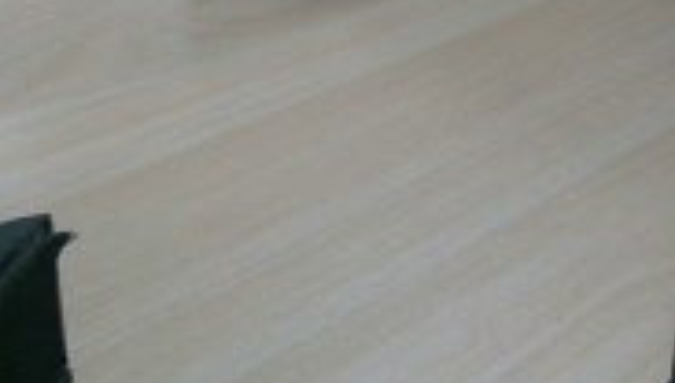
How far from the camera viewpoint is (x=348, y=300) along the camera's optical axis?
0.202 meters

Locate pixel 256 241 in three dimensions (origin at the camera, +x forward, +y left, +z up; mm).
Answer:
(216, 22, -14)

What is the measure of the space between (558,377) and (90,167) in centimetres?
14.3

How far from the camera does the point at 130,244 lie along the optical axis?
212 millimetres

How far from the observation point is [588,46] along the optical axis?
0.987ft

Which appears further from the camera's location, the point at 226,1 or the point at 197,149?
the point at 226,1

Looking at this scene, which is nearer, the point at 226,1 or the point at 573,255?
the point at 573,255

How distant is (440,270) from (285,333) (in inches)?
1.78

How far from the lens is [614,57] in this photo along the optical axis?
0.296m

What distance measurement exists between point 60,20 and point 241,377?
0.181 meters

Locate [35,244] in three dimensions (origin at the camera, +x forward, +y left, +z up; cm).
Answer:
(8.8, 3.4, -0.6)

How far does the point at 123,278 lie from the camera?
20.4cm

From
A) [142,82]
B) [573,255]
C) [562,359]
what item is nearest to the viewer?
[562,359]

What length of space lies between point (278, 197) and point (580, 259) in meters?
0.085

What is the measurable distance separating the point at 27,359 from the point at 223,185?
0.149m

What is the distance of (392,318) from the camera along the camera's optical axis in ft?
0.649

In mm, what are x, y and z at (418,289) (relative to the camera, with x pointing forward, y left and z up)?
(206, -20, -25)

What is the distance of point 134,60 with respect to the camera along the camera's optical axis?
11.05 inches

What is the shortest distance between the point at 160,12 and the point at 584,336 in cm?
19.9

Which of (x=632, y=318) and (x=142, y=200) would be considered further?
(x=142, y=200)

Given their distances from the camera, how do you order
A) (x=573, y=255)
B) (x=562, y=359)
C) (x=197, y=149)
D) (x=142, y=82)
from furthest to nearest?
1. (x=142, y=82)
2. (x=197, y=149)
3. (x=573, y=255)
4. (x=562, y=359)

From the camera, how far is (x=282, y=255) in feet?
0.698

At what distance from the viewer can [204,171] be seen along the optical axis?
23.8 centimetres
